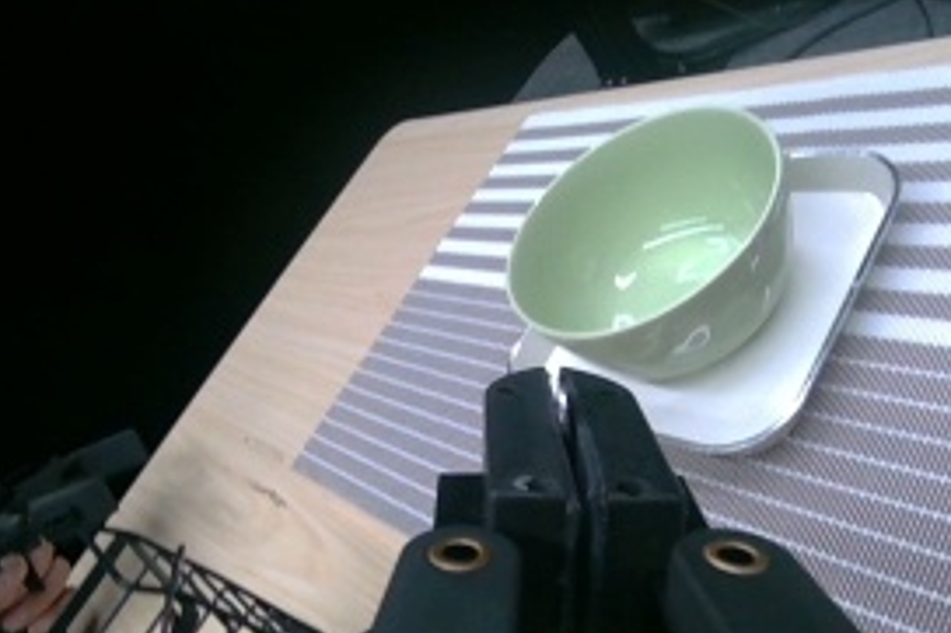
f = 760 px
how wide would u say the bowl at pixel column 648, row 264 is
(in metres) Close to 0.117 metres.
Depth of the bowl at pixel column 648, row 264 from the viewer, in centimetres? Approximately 36.2 centimetres.
